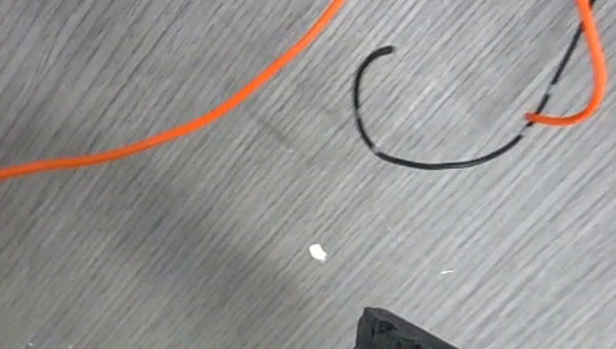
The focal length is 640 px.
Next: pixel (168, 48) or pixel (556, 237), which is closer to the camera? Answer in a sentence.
Weighing pixel (168, 48) against pixel (556, 237) for camera distance, the nearer is pixel (168, 48).
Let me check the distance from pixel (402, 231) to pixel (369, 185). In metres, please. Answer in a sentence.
The 3D distance between pixel (402, 231) and pixel (369, 185) comes to 0.017 m.
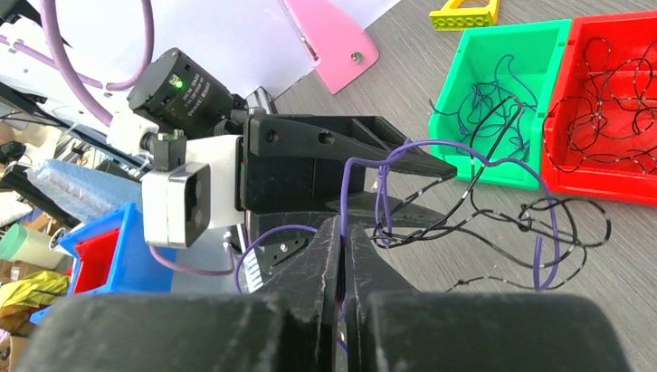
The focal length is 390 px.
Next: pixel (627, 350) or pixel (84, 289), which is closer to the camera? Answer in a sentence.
Weighing pixel (627, 350) against pixel (84, 289) for camera distance, the nearer is pixel (627, 350).
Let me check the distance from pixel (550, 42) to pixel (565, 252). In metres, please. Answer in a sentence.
The 3D distance between pixel (550, 42) and pixel (565, 252) comes to 0.231 m.
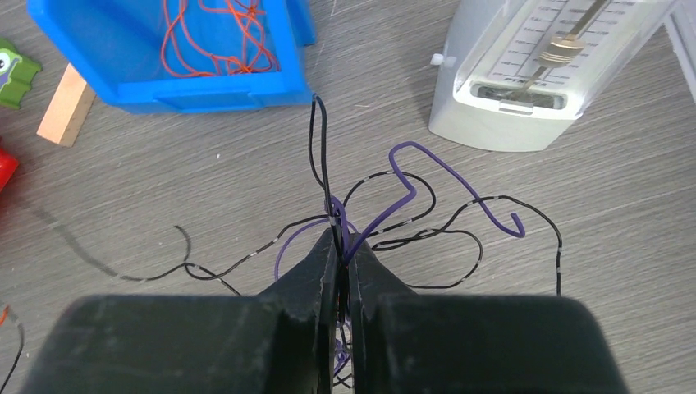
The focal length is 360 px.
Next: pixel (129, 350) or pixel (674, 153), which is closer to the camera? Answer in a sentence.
Weighing pixel (129, 350) against pixel (674, 153) for camera distance, the nearer is pixel (129, 350).
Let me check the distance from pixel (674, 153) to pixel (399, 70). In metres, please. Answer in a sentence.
The 3D distance between pixel (674, 153) and pixel (399, 70) comes to 0.221 m.
